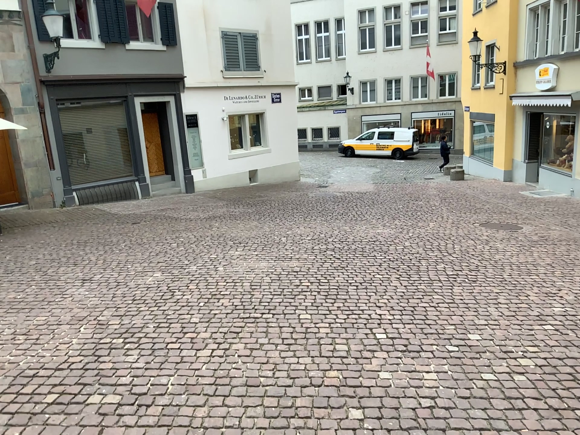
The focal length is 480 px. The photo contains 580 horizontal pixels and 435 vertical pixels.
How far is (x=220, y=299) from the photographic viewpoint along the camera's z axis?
4832mm

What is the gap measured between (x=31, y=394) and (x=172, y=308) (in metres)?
1.72

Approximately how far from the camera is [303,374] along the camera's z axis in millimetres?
3203

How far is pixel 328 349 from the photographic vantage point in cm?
359

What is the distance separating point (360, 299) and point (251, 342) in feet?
5.06

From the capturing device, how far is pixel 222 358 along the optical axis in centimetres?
344

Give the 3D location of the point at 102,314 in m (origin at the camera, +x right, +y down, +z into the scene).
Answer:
(-1.65, 0.88, 4.35)

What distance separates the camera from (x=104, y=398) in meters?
2.87

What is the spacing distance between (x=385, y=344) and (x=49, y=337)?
261cm

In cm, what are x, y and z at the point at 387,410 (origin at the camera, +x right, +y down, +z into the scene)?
(59, 110, 276)

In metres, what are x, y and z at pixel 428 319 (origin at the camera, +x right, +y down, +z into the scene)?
(1.26, 0.90, 4.25)

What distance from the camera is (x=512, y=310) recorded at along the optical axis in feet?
14.7

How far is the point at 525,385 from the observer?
3.05 metres

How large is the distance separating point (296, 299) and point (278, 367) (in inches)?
62.0

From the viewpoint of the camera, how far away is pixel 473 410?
277 centimetres

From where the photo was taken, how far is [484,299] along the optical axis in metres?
4.83
